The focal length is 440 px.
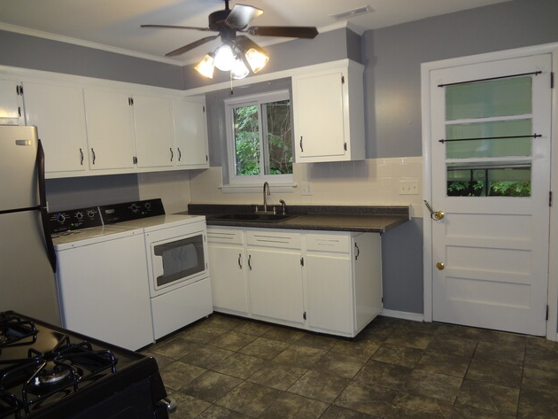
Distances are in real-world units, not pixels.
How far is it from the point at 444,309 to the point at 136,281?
8.10 ft

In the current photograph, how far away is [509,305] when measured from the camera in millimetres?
3329

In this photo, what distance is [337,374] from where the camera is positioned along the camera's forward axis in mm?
2874

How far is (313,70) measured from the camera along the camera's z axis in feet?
11.7

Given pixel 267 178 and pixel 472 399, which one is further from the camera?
pixel 267 178

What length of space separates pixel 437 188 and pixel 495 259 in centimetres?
69

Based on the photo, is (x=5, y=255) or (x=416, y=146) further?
(x=416, y=146)

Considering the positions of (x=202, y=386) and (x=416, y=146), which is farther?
(x=416, y=146)

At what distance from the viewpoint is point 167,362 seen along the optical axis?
10.4 feet

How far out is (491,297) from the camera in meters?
3.39

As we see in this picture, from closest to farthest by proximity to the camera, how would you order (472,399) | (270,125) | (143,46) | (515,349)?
(472,399), (515,349), (143,46), (270,125)

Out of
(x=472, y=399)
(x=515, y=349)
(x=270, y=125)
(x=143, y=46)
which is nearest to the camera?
(x=472, y=399)

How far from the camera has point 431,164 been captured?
3.49m

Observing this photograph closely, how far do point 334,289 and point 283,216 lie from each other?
90cm

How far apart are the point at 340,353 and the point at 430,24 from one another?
102 inches

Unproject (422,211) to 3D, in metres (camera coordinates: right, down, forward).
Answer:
(1.17, 0.01, 3.56)

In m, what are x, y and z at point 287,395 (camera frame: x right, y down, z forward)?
(0.05, 1.13, 2.65)

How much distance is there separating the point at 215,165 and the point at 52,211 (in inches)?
67.5

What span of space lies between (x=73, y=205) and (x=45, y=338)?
102 inches

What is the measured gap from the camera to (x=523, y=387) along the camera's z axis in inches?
102

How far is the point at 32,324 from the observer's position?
137 cm

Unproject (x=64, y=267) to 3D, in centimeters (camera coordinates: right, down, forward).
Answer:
(-141, 38, 286)

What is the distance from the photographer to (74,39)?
343 centimetres
